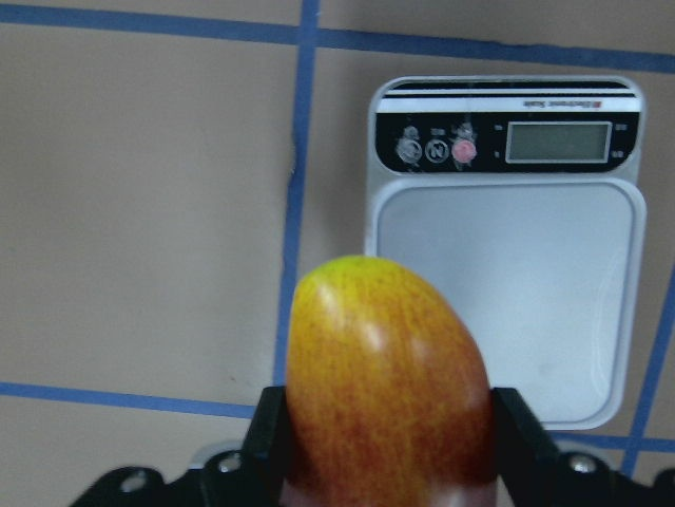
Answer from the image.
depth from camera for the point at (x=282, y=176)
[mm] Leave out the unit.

298

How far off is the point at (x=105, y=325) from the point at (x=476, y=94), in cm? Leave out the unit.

27.0

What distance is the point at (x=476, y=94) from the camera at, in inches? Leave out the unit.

10.5

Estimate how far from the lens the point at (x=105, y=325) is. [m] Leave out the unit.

0.324

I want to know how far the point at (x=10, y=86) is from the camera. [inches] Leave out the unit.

11.1

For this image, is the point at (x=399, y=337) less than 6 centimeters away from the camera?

no

